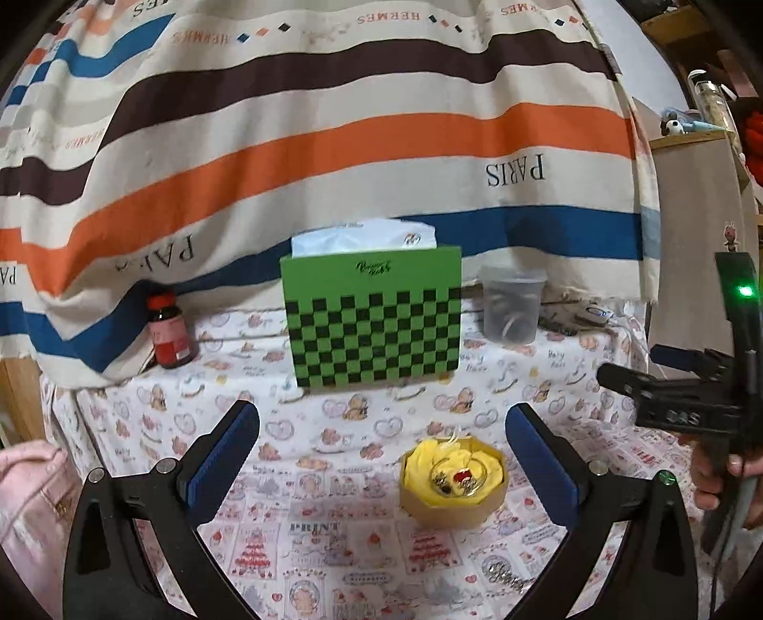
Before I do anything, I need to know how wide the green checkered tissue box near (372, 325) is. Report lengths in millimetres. About 172 mm across.
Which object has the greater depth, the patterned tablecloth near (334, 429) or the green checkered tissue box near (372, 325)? The more distant is the patterned tablecloth.
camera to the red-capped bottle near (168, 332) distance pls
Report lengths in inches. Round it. Around 12 in.
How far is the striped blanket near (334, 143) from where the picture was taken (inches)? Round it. I'd estimate 13 in.
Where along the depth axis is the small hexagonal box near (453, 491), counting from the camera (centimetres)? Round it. 28 cm or so.
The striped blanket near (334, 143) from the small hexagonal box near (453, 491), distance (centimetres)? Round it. approx 46 cm
